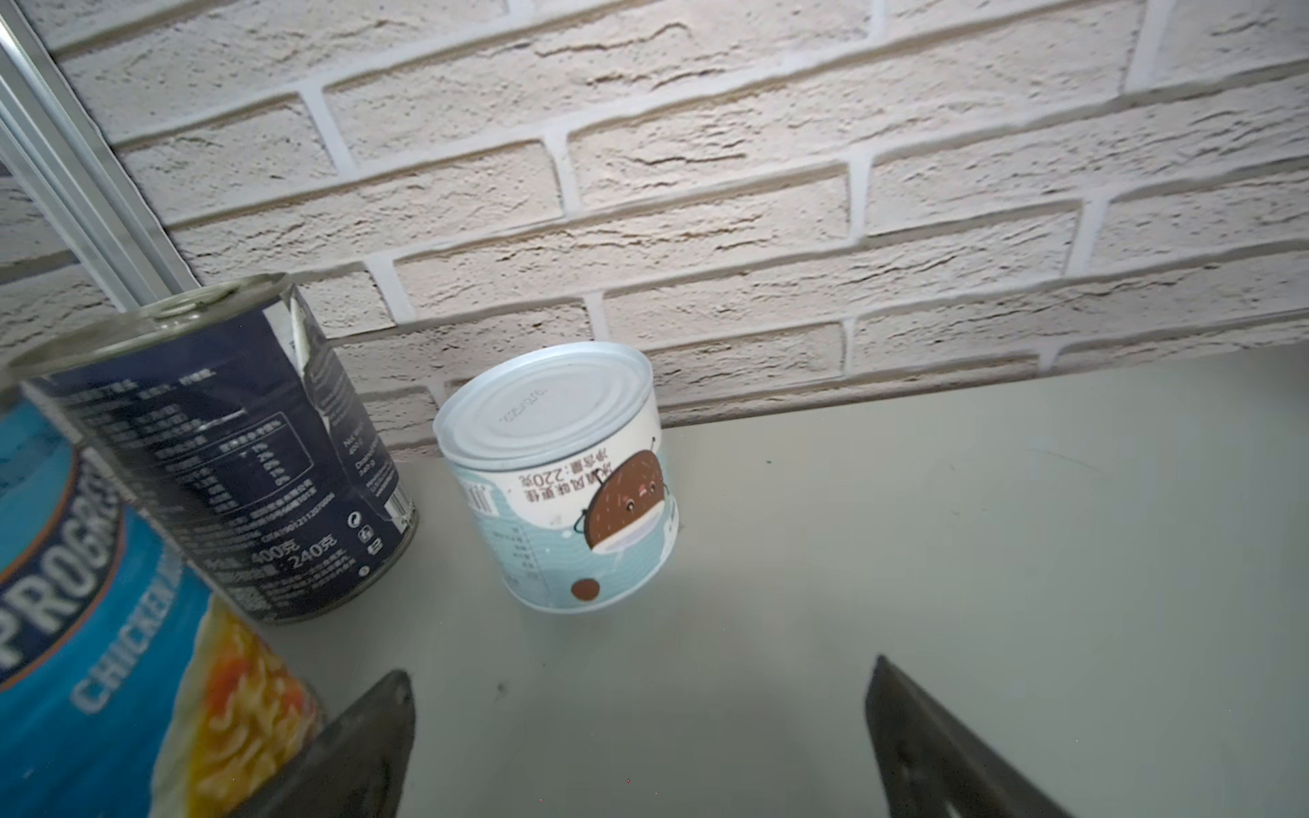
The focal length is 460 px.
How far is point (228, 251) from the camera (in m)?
0.328
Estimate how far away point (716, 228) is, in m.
0.299
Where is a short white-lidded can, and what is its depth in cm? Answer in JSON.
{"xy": [547, 430], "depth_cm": 14.1}
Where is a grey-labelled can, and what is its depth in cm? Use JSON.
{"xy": [206, 393], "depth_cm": 14.0}
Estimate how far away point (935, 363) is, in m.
0.340
